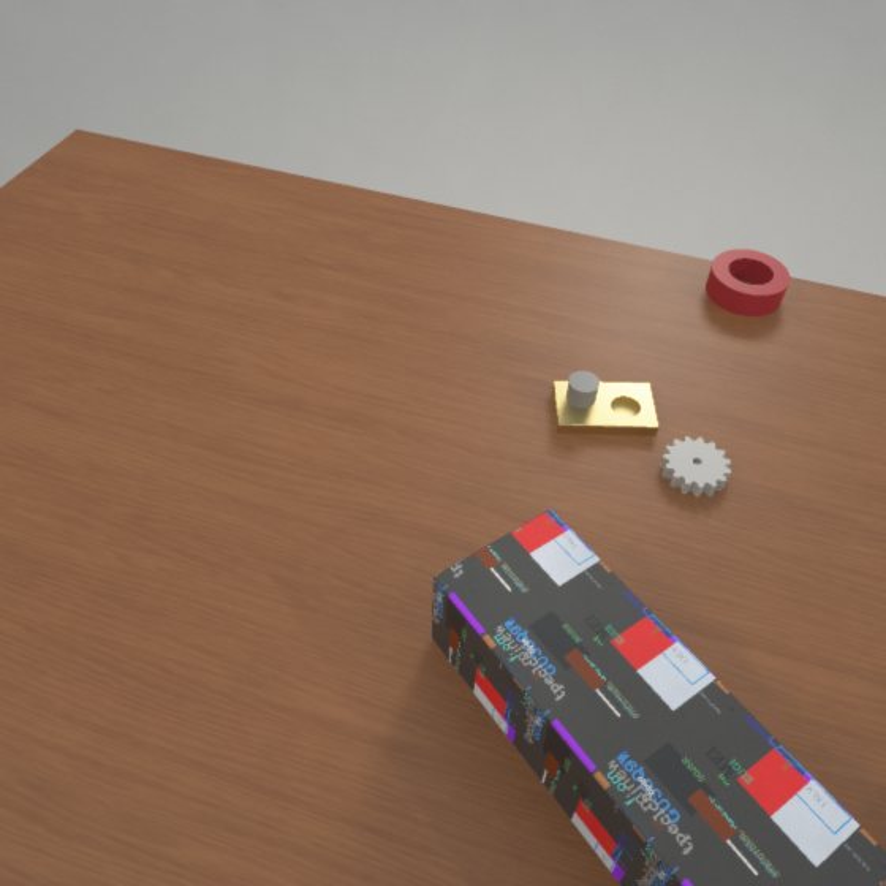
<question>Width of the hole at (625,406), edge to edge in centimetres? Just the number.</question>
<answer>2</answer>
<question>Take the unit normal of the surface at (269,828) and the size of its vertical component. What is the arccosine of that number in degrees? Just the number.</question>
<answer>0</answer>
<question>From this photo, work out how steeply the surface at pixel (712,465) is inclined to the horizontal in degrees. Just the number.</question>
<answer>0</answer>
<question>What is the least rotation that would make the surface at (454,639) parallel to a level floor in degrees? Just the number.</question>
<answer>90</answer>
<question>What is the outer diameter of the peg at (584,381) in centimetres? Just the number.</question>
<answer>2</answer>
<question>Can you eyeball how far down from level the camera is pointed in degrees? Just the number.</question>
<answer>48</answer>
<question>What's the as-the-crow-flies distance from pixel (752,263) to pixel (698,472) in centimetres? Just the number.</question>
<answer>21</answer>
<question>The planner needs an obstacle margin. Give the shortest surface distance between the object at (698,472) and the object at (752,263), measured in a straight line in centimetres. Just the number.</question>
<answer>14</answer>
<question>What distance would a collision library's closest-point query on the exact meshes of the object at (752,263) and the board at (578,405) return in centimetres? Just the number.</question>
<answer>11</answer>
